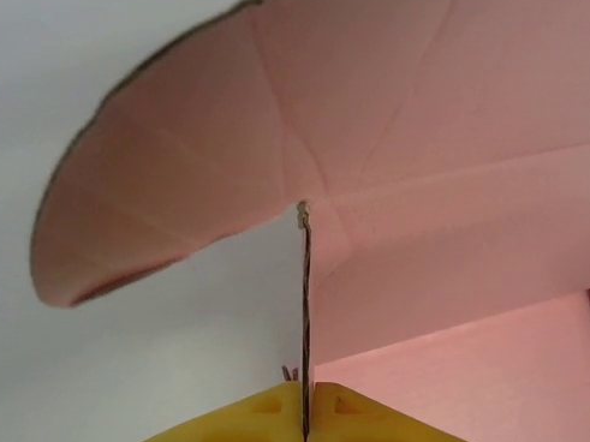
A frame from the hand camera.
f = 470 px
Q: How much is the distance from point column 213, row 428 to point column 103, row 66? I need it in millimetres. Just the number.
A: 260
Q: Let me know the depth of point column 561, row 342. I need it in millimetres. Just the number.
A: 222
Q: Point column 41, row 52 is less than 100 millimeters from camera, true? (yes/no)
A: no
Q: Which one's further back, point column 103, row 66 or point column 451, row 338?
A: point column 103, row 66
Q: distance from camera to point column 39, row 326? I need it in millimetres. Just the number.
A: 224
